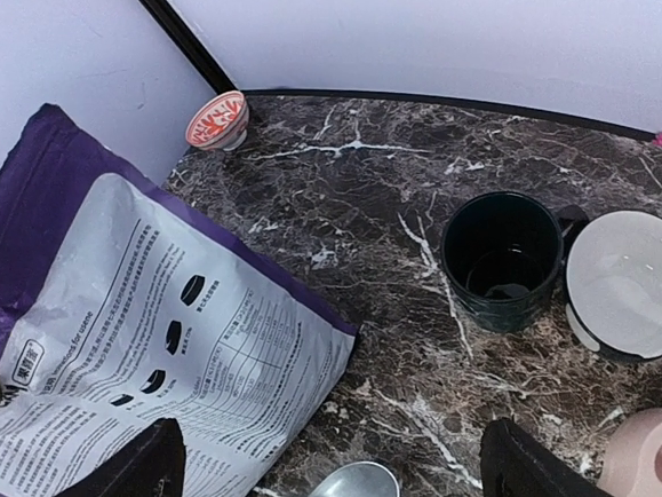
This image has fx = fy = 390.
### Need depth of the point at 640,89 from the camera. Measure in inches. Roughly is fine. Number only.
12

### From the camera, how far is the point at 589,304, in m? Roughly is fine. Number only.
0.24

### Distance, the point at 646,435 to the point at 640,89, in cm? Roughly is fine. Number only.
33

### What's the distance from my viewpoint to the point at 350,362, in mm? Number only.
351

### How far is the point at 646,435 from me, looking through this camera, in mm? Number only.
177

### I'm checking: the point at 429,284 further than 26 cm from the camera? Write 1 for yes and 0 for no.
1

